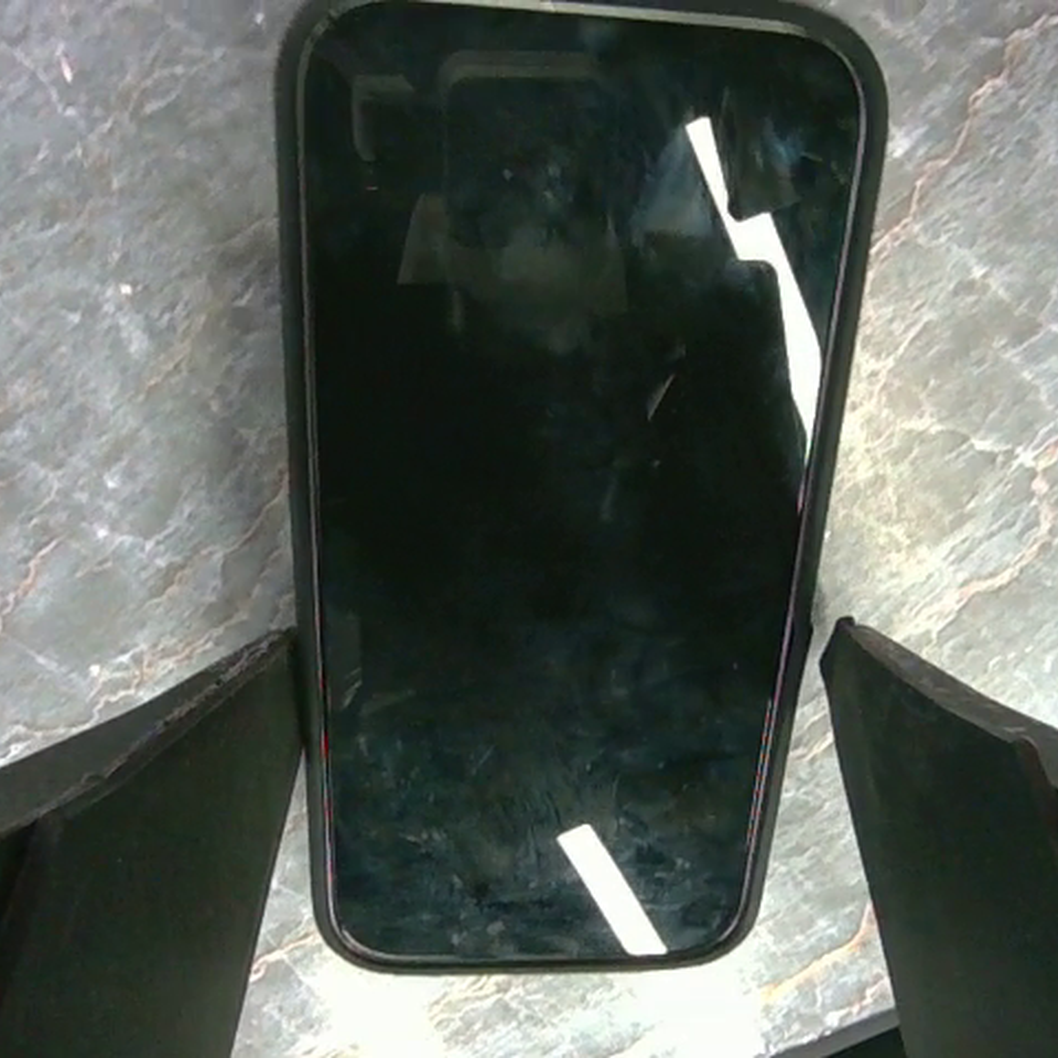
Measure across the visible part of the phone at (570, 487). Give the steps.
Actual size ≈ 7.6 cm
Edges: (289, 487), (829, 487)
Size in the image = 829 - 289 = 540 px
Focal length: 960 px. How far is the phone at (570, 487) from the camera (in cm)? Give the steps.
Depth = focal length * actual size / size in the image = 960 * 7.6 / 540 = 13.5 cm
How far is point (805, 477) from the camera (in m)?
0.14
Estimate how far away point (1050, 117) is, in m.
0.13
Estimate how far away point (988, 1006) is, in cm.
9.1
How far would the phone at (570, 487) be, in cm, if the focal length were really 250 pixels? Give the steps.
Depth = focal length * actual size / size in the image = 250 * 7.6 / 540 = 3.5 cm
